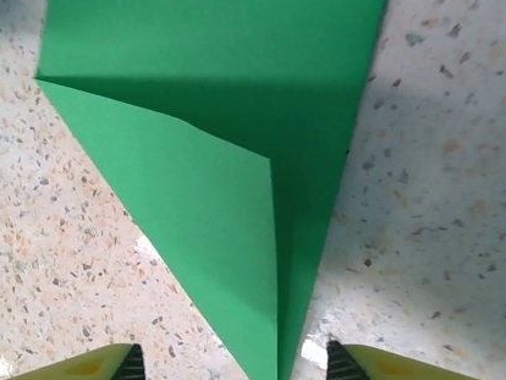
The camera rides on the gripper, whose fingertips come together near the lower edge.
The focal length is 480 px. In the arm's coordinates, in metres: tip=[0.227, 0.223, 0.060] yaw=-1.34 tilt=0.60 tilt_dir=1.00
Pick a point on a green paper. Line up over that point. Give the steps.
Green paper: pixel (213, 17)
Where the gripper would land: (314, 300)
Error right in the picture ≈ -0.027 m
Error up in the picture ≈ 0.085 m
Picture right, in the arm's axes = (cos(yaw), sin(yaw)) = (cos(-1.34), sin(-1.34)) = (0.229, -0.973)
Picture up, in the arm's axes = (-sin(yaw), cos(yaw)) = (0.973, 0.229)
Move = error right × picture right + error up × picture up = -0.027 × (0.229, -0.973) + 0.085 × (0.973, 0.229) = (0.077, 0.046) m
Goal = tip + move = (0.227, 0.223) + (0.077, 0.046) = (0.304, 0.269) m
Length of the move = √(0.077² + 0.046²) = 0.090 m
Lined up to begin with (within 0.02 m)? 0.090 ≥ 0.02, so no
